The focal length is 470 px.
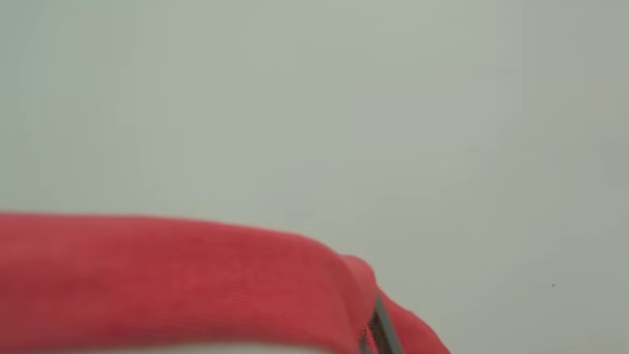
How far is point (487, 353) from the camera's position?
1.972 ft

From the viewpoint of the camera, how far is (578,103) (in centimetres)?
61.3

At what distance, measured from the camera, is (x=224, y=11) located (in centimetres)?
55.7

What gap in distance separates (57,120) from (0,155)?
70 mm

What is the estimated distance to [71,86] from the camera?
1.752 feet

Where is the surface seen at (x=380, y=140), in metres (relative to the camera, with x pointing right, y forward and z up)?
(0.080, 0.582, 0.043)

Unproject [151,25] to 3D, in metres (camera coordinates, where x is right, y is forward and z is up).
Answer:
(-0.174, 0.546, 0.159)

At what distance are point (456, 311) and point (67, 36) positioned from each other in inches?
21.79

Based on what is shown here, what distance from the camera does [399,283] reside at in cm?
58.5

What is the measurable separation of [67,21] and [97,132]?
114 mm

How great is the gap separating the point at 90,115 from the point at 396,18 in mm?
362

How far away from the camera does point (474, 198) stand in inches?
23.53

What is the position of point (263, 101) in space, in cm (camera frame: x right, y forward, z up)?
(-5.8, 56.3, 8.4)

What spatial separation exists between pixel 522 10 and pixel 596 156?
0.212 meters

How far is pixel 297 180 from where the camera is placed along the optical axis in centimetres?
56.9

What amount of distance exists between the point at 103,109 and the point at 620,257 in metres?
0.690

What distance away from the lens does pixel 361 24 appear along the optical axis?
578mm

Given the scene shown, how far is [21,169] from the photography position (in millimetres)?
525
